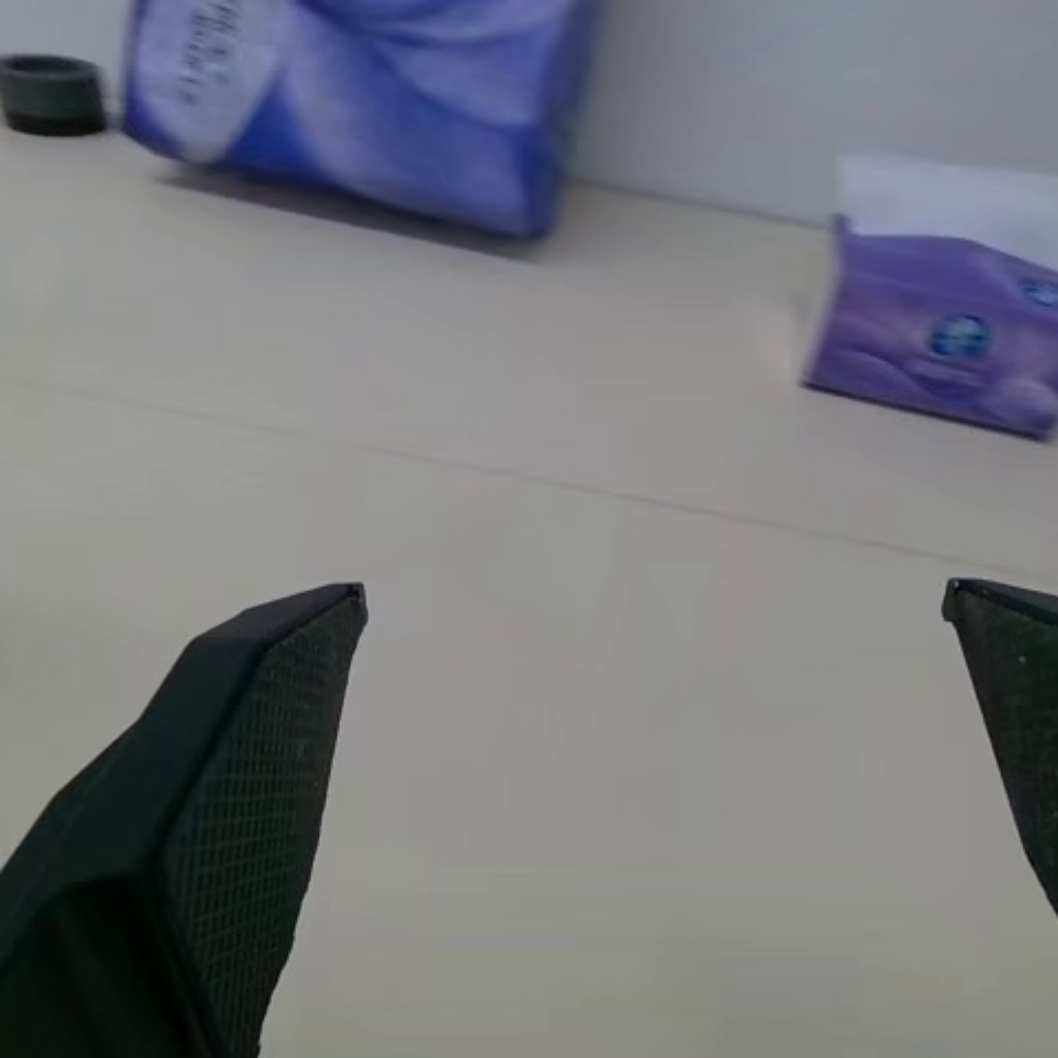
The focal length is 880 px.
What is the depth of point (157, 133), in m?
0.483
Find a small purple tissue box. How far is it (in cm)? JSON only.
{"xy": [957, 329], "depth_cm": 40.4}
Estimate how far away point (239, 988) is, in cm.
6.7
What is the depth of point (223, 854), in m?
0.065
